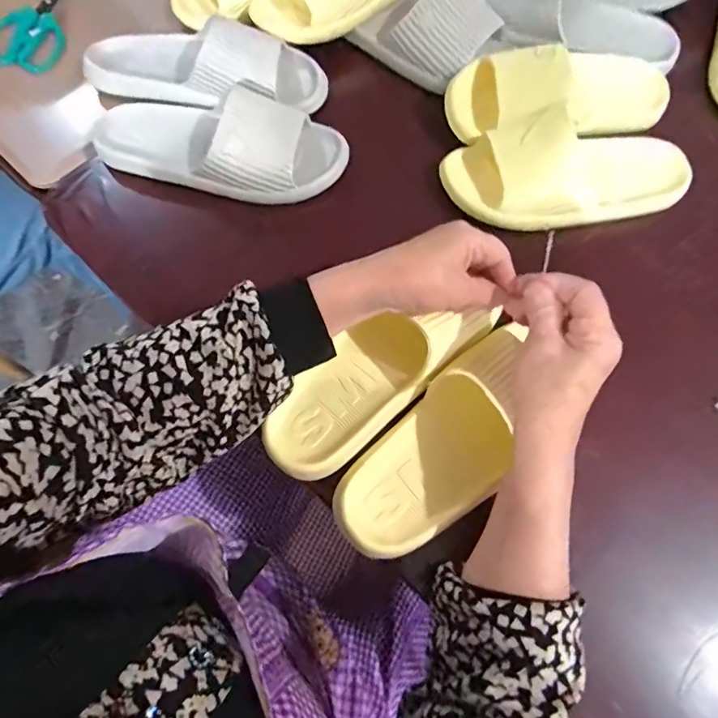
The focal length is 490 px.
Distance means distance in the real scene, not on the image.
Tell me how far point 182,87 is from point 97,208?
163 mm

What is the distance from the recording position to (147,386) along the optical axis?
1.062 ft

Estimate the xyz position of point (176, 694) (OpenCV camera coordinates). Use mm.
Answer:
(-87, 160, 234)

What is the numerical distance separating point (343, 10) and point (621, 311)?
464 millimetres

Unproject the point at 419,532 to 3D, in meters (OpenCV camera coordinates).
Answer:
(0.048, 0.137, 0.387)

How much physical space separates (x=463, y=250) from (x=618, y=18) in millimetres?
497

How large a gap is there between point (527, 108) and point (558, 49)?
0.252 ft

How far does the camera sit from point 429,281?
0.342m

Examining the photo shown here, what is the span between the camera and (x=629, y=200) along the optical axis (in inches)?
19.89

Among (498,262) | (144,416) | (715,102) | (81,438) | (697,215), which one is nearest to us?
(81,438)

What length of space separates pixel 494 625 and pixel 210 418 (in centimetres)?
23.2

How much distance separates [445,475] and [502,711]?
0.159 metres

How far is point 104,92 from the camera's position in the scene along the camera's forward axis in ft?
1.808

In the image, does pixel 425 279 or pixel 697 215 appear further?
pixel 697 215

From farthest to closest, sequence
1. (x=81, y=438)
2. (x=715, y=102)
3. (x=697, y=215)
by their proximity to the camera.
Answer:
(x=715, y=102)
(x=697, y=215)
(x=81, y=438)

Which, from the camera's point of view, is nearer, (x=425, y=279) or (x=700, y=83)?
(x=425, y=279)

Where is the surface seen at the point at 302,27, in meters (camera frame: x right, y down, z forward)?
(-0.066, -0.386, 0.570)

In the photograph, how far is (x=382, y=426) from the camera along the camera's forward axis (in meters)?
0.417

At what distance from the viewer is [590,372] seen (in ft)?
1.059

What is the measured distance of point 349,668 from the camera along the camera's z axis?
0.515m

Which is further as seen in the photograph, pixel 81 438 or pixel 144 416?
pixel 144 416

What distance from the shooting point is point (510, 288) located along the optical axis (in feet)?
1.231

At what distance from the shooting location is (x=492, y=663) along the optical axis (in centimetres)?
31.2
